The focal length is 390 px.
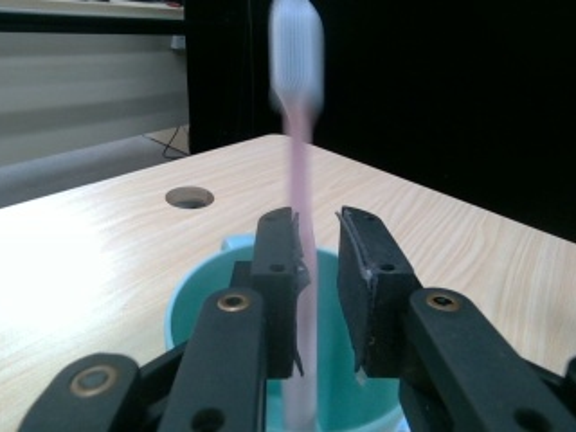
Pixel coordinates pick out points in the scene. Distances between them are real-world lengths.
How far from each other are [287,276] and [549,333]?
30.4 cm

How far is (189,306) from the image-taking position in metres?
0.126

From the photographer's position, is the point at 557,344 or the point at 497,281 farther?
the point at 497,281

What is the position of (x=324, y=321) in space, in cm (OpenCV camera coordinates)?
(1.6, 4.7, 17.4)

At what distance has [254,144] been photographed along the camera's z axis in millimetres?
555

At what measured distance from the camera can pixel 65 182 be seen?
5.069ft

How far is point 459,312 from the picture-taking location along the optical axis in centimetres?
6.8

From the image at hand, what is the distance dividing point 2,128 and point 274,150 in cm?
104.5

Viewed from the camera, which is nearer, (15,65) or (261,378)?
(261,378)

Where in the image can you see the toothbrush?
(299, 162)

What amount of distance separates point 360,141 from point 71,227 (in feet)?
2.804

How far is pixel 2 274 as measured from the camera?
0.871 ft

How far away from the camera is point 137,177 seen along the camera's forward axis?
418 mm

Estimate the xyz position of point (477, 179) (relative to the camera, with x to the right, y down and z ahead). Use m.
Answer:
(0.426, -0.083, 0.883)

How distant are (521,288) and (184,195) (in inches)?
12.75

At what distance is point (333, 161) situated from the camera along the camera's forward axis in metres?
0.538

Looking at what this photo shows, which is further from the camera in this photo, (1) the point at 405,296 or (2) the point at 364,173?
(2) the point at 364,173

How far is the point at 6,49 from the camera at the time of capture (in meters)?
1.066
